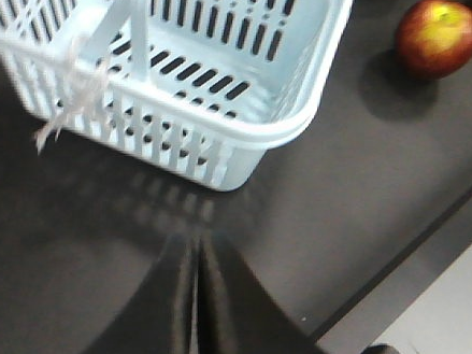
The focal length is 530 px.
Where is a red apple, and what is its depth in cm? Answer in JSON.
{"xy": [438, 31], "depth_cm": 51.5}
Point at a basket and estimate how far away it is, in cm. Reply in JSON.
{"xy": [213, 15], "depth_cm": 55.4}
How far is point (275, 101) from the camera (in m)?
0.531
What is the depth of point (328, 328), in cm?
37.5
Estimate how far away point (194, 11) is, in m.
0.521
